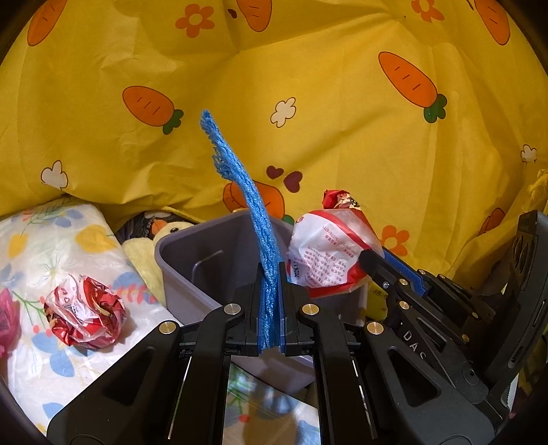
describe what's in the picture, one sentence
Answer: A black gripper reaches toward a grey bin with a blue twisted strand and a red and white crumpled packet in front of it, on a patterned cloth with a yellow carrot-print sheet behind.
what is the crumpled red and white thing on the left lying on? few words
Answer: A white patterned cloth
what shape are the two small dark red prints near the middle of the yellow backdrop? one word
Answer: Heart
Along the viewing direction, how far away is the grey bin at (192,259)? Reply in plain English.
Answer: That's 275mm.
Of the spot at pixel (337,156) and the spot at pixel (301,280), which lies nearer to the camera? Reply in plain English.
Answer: The closer one is the spot at pixel (301,280).
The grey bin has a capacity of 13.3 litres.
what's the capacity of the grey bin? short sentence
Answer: The grey bin's capacity is 13.3 litres.
